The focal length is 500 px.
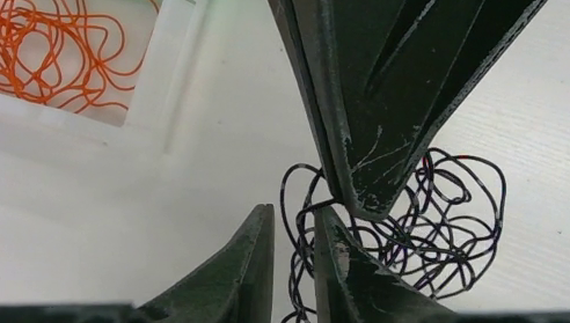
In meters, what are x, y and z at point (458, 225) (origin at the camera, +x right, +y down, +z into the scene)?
(0.112, 0.041, 0.321)

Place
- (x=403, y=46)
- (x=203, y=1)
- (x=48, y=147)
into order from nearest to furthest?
(x=403, y=46) → (x=203, y=1) → (x=48, y=147)

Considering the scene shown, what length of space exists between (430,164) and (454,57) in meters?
0.21

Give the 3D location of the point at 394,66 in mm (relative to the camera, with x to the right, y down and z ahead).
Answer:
(26, -23, 118)

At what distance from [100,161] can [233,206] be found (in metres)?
0.10

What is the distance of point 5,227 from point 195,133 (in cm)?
15.1

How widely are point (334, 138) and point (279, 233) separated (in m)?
0.22

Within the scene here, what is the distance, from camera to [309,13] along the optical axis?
10.4 cm

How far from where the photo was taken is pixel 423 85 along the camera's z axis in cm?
12.2

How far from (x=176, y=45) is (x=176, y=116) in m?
0.05

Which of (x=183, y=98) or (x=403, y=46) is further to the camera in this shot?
(x=183, y=98)

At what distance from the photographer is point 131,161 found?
0.35 meters

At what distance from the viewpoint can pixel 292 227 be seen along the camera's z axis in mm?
334

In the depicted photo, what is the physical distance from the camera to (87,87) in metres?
0.36

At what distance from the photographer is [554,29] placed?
33.1cm

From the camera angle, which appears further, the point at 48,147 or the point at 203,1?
the point at 48,147

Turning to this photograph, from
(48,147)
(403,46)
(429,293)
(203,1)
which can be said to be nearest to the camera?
(403,46)

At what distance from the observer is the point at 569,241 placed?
1.022ft

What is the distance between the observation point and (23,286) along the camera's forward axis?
0.35 metres

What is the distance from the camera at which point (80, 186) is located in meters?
0.36

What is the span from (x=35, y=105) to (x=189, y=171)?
10.6 centimetres

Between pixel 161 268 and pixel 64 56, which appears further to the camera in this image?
pixel 64 56

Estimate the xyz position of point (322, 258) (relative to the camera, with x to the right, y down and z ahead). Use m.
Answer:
(0.008, 0.021, 0.106)
